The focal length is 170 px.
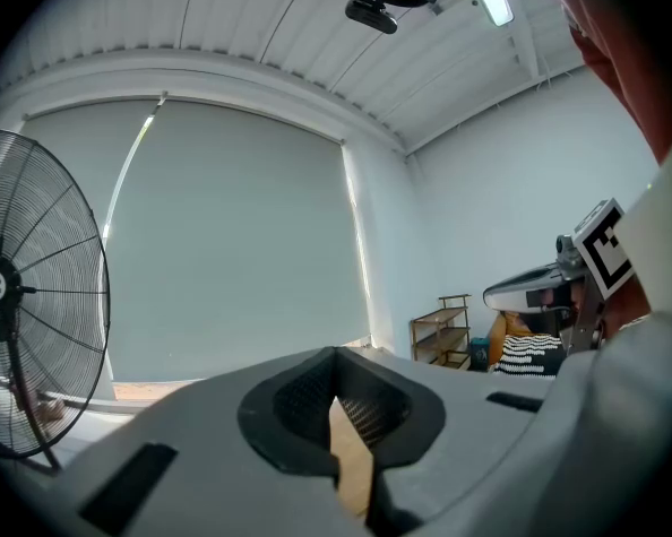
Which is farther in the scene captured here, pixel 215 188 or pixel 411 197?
pixel 411 197

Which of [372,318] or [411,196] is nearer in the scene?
[372,318]

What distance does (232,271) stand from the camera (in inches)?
34.36

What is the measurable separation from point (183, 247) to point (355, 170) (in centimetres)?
155.5

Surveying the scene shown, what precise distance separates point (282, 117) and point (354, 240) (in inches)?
52.84

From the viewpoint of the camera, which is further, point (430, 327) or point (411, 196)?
point (411, 196)

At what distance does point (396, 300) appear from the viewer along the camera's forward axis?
1.357 metres

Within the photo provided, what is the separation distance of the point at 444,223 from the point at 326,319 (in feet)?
5.787

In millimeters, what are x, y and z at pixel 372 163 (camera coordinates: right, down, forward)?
(378, -1063, 1545)

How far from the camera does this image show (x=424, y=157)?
1933mm

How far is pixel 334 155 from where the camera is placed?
1542 millimetres

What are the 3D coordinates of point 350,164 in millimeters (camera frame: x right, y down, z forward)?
(152, -1075, 1594)

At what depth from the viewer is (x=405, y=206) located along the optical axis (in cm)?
175.3

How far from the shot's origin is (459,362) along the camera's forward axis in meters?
1.470

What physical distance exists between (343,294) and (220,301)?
0.848 metres

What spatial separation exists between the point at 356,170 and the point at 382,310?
1.328 m

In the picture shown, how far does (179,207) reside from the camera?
72.5cm

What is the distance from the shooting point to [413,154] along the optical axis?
2037 mm

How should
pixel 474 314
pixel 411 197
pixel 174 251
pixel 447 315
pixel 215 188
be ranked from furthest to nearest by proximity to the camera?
pixel 411 197 → pixel 474 314 → pixel 447 315 → pixel 215 188 → pixel 174 251

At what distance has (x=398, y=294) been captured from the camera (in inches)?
54.57

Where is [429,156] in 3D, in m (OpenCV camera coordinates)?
(1.264, -1.494, 1.885)

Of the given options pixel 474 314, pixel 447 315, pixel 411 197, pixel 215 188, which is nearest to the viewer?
pixel 215 188

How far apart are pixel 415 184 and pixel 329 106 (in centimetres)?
145.4
